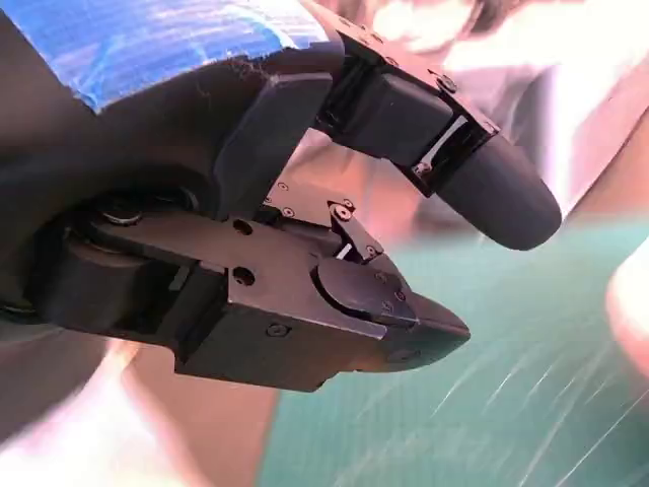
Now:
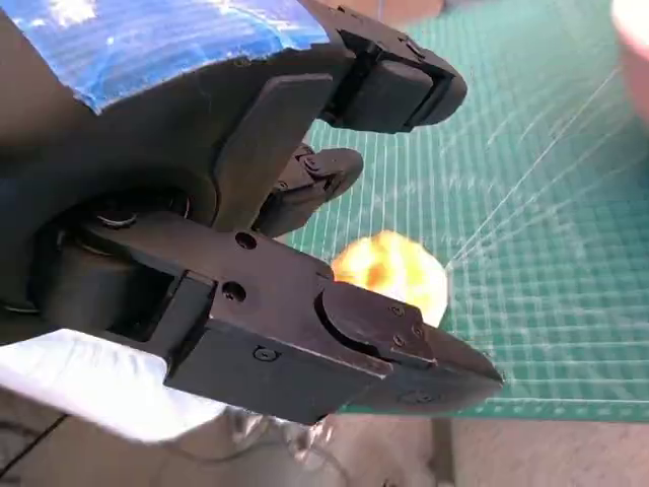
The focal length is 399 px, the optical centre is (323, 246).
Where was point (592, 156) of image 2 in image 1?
[587, 452]
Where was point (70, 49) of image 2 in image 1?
moved
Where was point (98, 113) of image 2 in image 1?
on the gripper
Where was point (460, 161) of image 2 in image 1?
[443, 432]
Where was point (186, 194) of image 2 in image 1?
on the gripper
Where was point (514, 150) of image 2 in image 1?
[500, 427]
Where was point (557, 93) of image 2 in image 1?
[535, 363]
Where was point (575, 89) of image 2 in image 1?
[552, 362]
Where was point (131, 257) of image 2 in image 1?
on the gripper
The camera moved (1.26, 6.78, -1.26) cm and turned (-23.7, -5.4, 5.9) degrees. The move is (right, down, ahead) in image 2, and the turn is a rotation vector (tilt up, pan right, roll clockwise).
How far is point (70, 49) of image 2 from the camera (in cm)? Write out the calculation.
Same point in image 1: it moved, so can't triangulate
Depth by eye ≈ 5.1 cm
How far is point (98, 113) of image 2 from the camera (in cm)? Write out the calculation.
Same point in image 1: it moves with the camera, so can't triangulate
Depth by eye ≈ 5.0 cm
